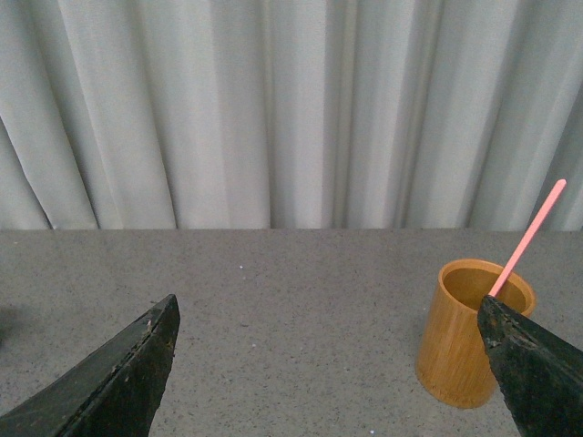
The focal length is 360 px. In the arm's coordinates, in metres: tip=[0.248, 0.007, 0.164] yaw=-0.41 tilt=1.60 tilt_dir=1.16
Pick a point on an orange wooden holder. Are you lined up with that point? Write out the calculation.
Orange wooden holder: at (471, 336)
Going straight down, the gripper lands: below the picture
Offset right in the picture ≈ 0.143 m
Offset up in the picture ≈ 0.153 m
Picture right, in the arm's axes = (cos(yaw), sin(yaw)) = (cos(-0.41), sin(-0.41)) = (0.917, -0.399)
Picture up, in the arm's axes = (-sin(yaw), cos(yaw)) = (0.399, 0.917)
Move = offset right × picture right + offset up × picture up = 0.143 × (0.917, -0.399) + 0.153 × (0.399, 0.917) = (0.192, 0.083) m
New position = tip + move = (0.248, 0.007) + (0.192, 0.083) = (0.440, 0.090) m
Distance to move = √(0.192² + 0.083²) = 0.209 m
Lined up (within 0.02 m)? 0.209 ≥ 0.02, so no
